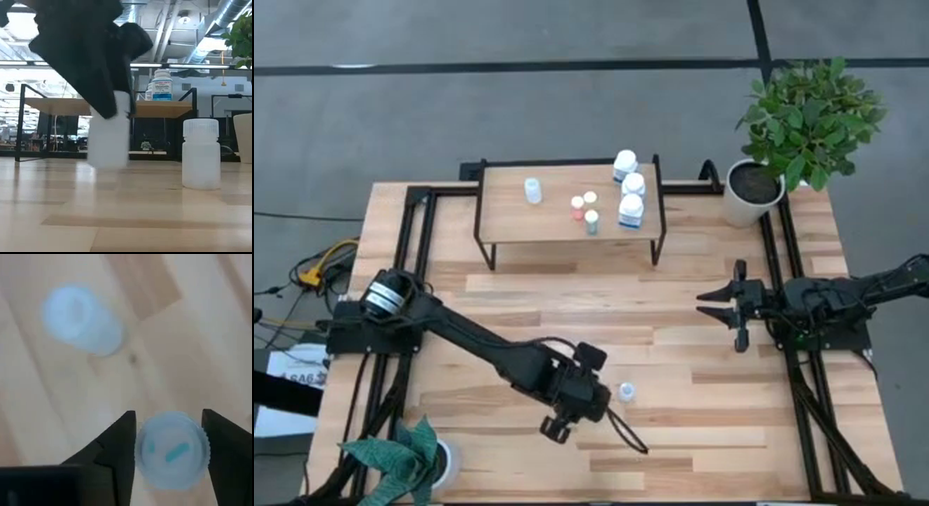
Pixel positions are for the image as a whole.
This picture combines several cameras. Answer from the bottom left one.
(1) Required end-effector translation to the small pale-capped bottle @ (171, 450)?
Solution: Right 0.1 centimeters, then down 0.2 centimeters, then back 1.9 centimeters.
